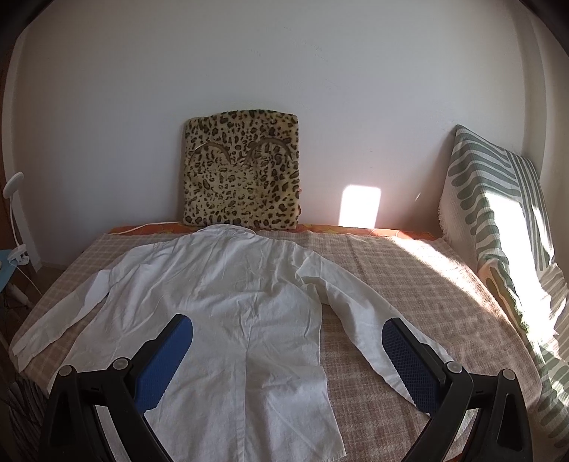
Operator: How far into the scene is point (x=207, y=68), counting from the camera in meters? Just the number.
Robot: 0.603
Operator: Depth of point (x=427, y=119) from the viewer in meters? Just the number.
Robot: 0.635
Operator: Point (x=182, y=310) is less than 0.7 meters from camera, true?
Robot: Yes
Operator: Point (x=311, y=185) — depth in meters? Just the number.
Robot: 0.780
